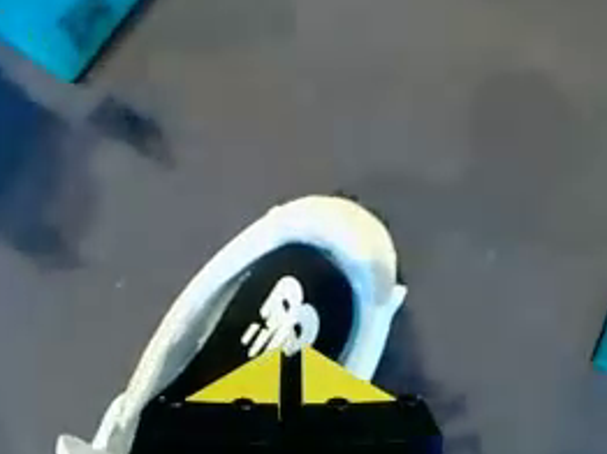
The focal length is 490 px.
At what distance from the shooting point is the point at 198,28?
12.78 inches

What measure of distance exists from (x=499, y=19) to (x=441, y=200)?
0.153 metres

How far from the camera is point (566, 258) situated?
29.1cm

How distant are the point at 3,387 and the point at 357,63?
0.334m

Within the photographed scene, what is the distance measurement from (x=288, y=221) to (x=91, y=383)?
0.186m

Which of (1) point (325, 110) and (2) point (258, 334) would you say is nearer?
(2) point (258, 334)

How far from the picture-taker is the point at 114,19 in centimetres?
31.3

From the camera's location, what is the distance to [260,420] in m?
0.084

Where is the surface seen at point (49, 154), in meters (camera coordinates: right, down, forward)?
(-0.179, -0.048, 0.308)

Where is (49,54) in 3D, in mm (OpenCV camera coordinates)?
(-172, -113, 282)

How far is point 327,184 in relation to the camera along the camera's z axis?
0.302m

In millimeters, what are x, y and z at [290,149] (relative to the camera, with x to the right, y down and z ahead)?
(-8, -49, 307)

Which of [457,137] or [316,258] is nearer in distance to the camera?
[316,258]

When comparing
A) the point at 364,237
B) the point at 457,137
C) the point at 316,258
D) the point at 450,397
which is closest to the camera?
the point at 364,237

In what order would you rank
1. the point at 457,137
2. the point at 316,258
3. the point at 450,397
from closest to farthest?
the point at 316,258 → the point at 450,397 → the point at 457,137

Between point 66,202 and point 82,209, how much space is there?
0.014 metres

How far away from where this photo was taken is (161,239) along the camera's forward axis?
0.297 meters

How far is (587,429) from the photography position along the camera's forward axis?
0.268m

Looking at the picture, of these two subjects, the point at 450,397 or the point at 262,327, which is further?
the point at 450,397

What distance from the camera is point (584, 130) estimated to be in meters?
0.307

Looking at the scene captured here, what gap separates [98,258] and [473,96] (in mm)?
273

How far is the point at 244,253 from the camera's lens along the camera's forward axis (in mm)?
208

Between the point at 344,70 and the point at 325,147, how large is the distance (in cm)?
5.7
